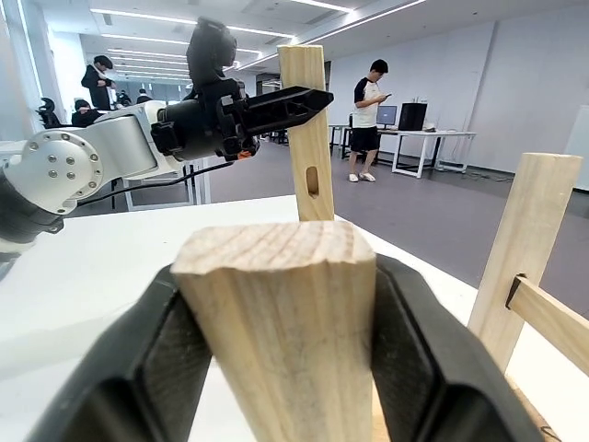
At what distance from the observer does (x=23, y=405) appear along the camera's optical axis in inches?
9.82

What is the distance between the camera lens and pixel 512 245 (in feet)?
0.60

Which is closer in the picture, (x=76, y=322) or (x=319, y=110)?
(x=319, y=110)

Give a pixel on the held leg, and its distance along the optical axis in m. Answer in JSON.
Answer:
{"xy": [277, 322], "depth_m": 0.068}

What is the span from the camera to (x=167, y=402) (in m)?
0.06

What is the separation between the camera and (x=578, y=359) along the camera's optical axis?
0.523 feet

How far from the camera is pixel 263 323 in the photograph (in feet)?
0.22

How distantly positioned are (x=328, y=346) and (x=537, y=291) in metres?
0.18

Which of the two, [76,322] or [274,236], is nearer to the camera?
[274,236]

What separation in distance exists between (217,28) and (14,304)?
0.44 meters

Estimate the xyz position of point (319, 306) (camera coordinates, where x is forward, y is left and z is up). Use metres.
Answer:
(0.067, -0.006, -0.017)

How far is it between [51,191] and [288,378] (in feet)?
0.93

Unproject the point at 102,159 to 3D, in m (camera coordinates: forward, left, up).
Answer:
(0.262, 0.178, 0.072)

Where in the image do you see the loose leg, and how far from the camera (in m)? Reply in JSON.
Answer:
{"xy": [308, 138], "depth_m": 0.225}

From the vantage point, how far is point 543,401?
0.901ft

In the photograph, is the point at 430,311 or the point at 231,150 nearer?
the point at 430,311

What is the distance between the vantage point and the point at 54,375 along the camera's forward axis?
28.1cm

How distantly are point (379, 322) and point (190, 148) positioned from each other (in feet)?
0.80

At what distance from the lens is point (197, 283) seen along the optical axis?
0.213 ft
